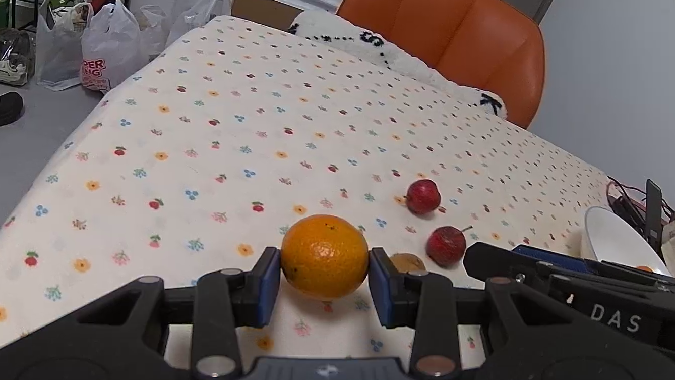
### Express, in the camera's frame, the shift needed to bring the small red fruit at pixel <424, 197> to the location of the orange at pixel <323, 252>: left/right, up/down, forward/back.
2.7 inches left, 0.5 inches down, 4.2 inches back.

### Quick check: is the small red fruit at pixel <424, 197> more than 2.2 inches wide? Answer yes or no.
No.

